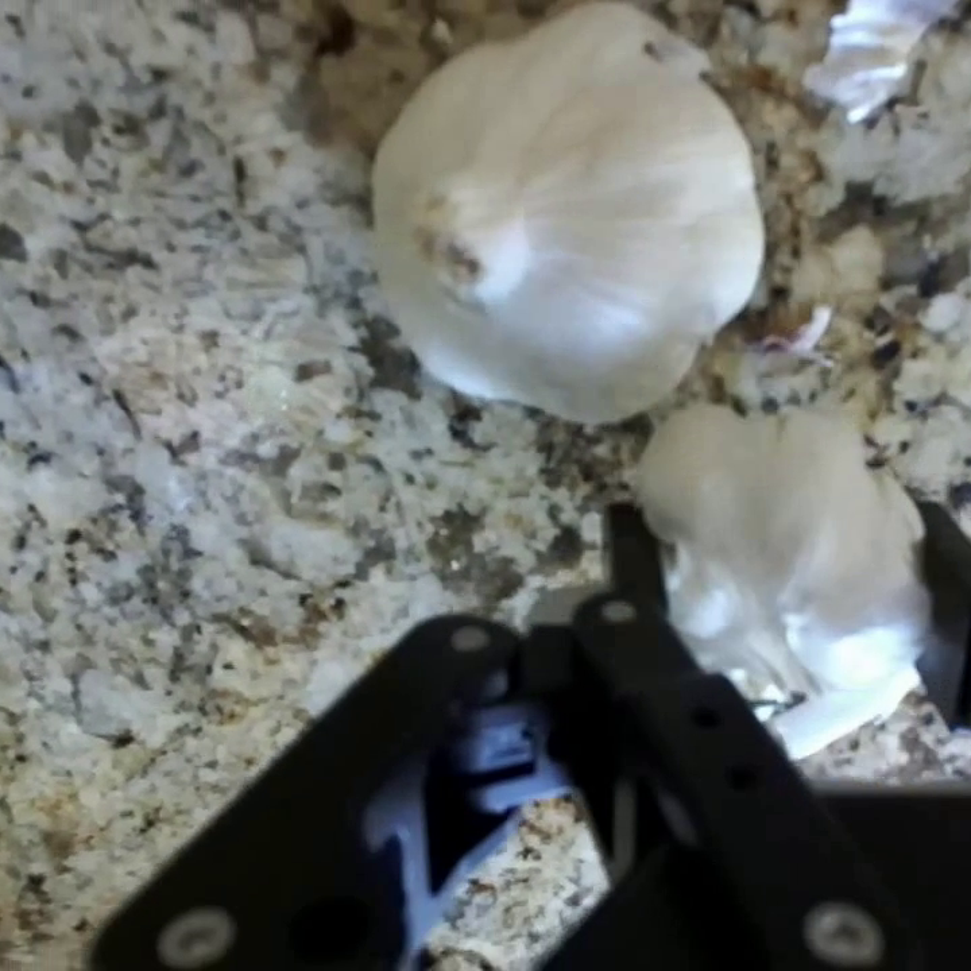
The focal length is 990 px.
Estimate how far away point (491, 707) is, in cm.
11.4
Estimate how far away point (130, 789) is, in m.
0.226
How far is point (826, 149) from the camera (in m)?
0.166
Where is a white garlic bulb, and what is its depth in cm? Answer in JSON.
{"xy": [567, 207], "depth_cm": 13.2}
